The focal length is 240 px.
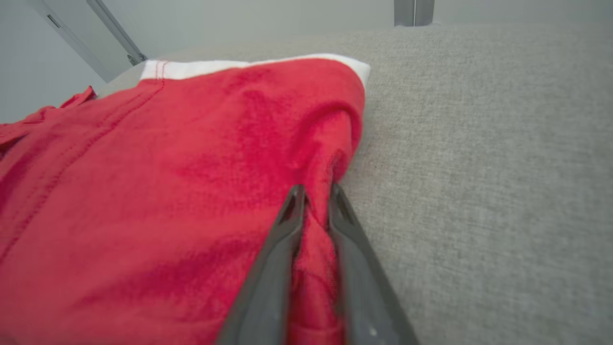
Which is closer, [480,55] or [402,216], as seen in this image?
[402,216]

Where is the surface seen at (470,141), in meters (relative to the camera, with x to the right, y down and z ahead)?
(0.074, -0.014, 0.105)

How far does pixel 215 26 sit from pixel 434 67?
72.3 centimetres

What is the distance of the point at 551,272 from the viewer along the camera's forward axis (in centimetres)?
6.9

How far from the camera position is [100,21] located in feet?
2.735

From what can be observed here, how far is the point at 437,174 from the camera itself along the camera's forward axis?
0.099 m

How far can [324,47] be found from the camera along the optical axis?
0.209 meters

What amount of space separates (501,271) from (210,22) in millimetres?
824

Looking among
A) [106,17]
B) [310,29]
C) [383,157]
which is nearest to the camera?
[383,157]

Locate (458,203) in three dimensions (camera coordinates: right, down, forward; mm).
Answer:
(58, 12, 90)

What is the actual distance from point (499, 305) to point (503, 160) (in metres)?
0.057

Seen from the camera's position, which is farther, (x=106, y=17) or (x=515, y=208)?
(x=106, y=17)

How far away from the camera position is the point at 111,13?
0.811 m

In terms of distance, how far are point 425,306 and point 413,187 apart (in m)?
0.044

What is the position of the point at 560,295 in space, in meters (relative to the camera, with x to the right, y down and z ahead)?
(0.075, 0.036, 0.065)

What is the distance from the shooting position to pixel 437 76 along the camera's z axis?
5.52 inches

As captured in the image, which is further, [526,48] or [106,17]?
[106,17]

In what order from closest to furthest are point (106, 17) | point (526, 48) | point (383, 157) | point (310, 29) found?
1. point (383, 157)
2. point (526, 48)
3. point (310, 29)
4. point (106, 17)

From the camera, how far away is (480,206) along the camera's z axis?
8.7 centimetres

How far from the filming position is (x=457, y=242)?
0.269ft

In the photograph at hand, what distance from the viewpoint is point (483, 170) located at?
0.095 meters

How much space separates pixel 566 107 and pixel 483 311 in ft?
0.341

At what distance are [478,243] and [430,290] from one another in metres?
0.024
